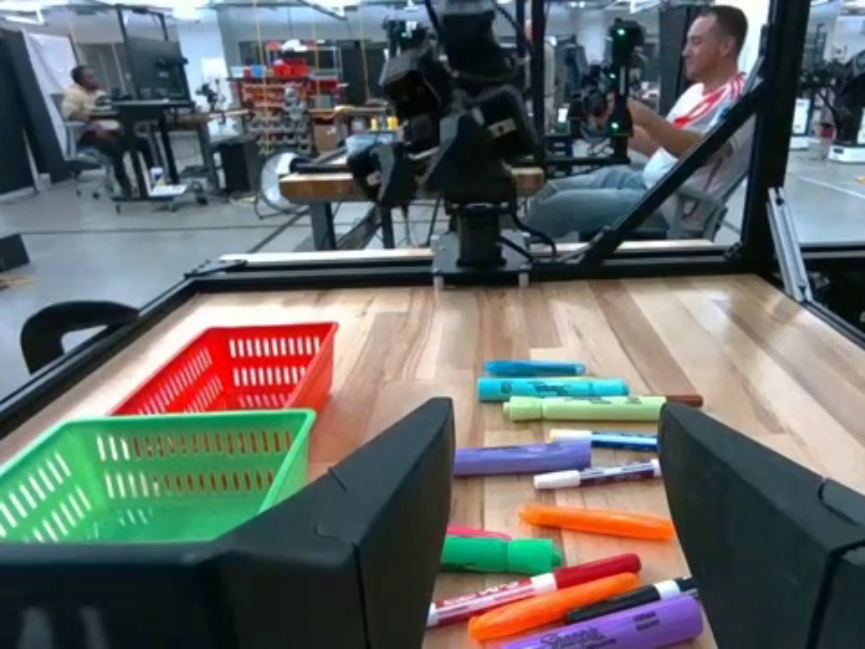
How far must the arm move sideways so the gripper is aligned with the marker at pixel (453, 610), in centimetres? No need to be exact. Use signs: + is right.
-4

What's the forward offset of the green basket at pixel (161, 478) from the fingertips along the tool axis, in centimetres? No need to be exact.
21

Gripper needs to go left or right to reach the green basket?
left

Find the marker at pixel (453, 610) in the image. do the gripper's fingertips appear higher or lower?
higher

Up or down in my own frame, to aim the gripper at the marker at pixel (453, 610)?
down

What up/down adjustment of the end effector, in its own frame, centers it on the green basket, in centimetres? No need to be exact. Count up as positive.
-15

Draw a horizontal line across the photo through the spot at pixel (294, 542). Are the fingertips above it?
yes

